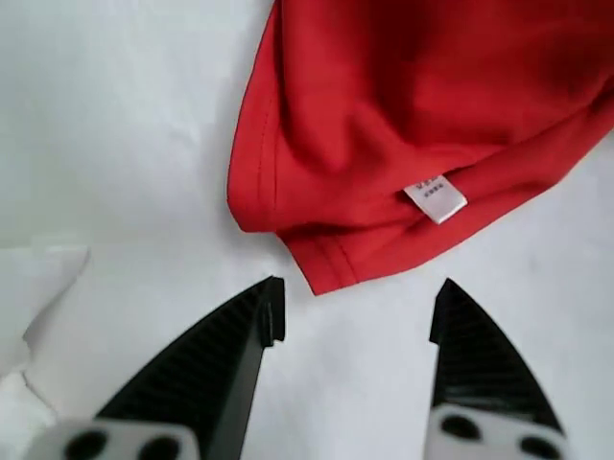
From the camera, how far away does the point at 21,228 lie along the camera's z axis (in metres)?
0.206

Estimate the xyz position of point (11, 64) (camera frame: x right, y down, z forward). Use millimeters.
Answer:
(-129, -72, 190)

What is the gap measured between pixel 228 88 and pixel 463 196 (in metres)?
0.103

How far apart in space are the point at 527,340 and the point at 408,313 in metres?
0.051

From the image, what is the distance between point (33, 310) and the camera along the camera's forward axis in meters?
0.195

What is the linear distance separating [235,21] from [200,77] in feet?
0.085

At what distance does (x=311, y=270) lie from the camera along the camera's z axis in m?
0.177

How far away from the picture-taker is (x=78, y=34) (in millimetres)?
182

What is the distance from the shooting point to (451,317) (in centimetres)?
11.1

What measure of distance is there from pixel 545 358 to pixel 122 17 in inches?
8.95

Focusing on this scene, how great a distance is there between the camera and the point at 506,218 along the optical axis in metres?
0.176

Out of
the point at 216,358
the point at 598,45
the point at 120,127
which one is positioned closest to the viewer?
the point at 216,358

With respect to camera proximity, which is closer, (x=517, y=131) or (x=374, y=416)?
(x=517, y=131)

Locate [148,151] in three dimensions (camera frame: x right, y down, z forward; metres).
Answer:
(-0.069, -0.034, 0.189)

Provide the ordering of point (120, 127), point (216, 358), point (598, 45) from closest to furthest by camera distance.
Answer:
1. point (216, 358)
2. point (598, 45)
3. point (120, 127)

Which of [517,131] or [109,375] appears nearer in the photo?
[517,131]

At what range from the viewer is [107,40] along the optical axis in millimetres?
181

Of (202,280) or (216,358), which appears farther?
(202,280)

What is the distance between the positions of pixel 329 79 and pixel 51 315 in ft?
0.574

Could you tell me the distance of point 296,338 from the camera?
0.652 ft

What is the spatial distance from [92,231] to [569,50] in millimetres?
208

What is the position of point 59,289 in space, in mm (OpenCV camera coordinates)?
(-115, 28, 203)

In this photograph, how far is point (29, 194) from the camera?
20.2cm
